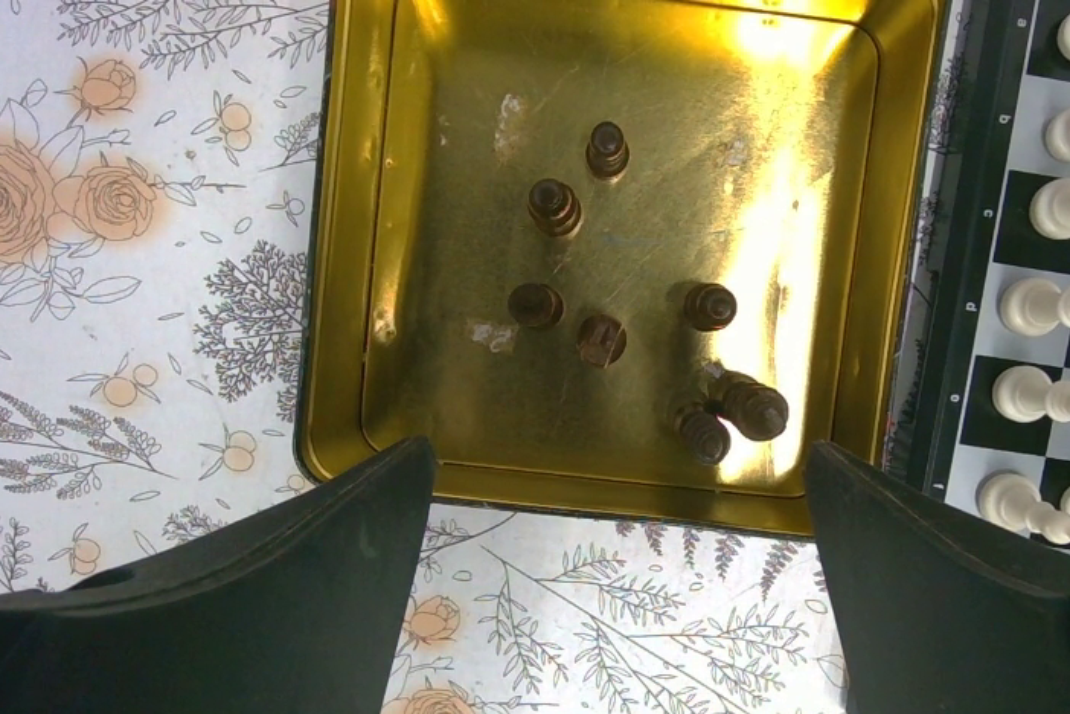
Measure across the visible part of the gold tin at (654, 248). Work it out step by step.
True size ≈ 16.6 cm
Opposite edges: (318, 219), (902, 270)
Size in pixels = √((902 - 318)² + (270 - 219)²) = 586 px
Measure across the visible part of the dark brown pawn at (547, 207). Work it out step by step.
True size ≈ 1.6 cm
Opposite edges: (528, 207), (579, 207)
Size in pixels = 579 - 528 = 51 px
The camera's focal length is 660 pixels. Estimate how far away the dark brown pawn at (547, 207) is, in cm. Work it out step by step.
Distance = focal length · true size / size in pixels = 660 · 1.6 / 51 = 20.7 cm
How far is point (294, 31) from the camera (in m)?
0.225
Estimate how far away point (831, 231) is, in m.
0.231
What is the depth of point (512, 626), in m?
0.243
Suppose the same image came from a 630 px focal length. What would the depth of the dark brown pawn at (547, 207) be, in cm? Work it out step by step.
Distance = focal length · true size / size in pixels = 630 · 1.6 / 51 = 19.8 cm
